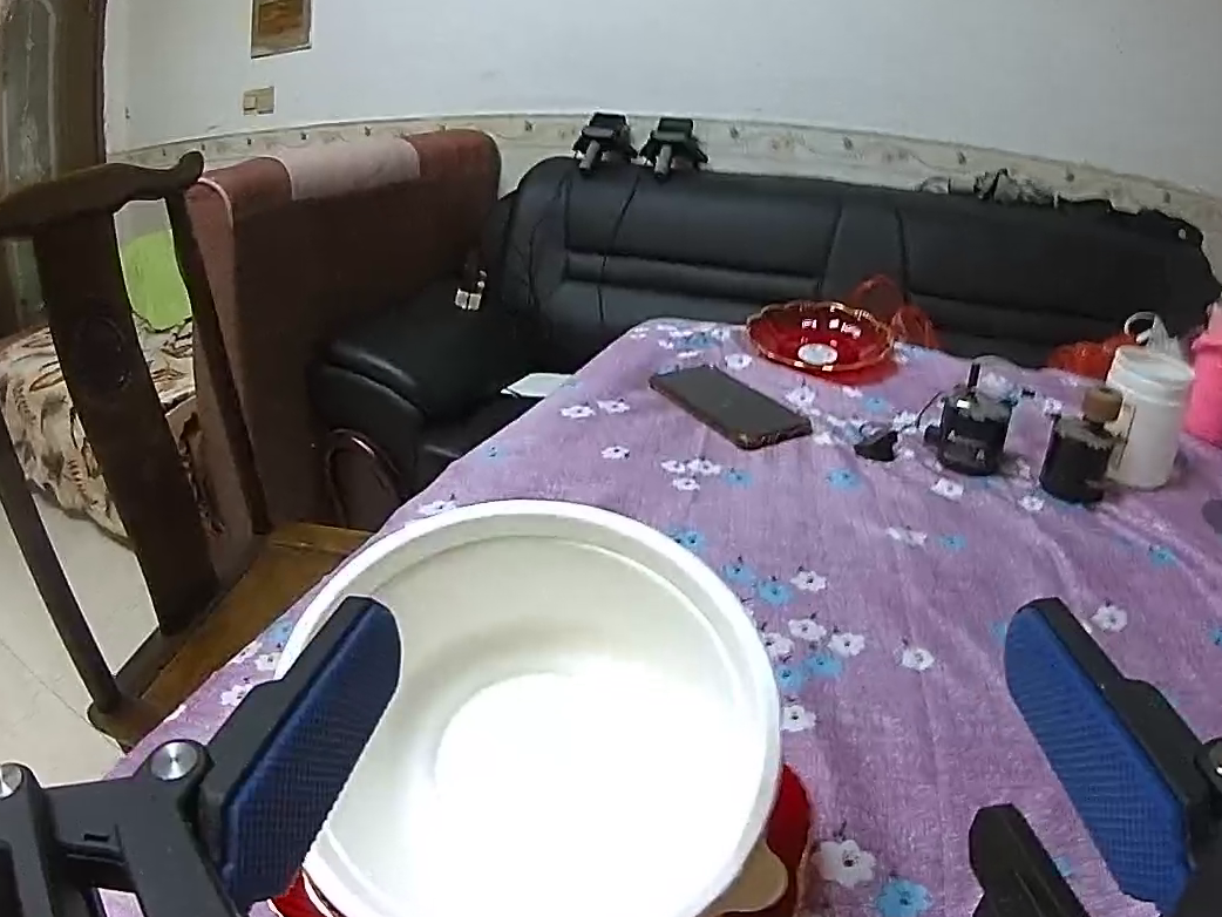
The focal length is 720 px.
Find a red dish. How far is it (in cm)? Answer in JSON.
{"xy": [820, 337], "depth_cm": 84.2}
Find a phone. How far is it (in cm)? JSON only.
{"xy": [730, 407], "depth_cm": 65.6}
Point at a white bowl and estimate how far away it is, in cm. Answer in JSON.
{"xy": [542, 727], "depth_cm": 22.9}
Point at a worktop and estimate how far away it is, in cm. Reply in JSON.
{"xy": [941, 598], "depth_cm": 42.2}
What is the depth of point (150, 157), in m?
2.252
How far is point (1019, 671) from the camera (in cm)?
10.1
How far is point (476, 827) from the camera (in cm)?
19.2
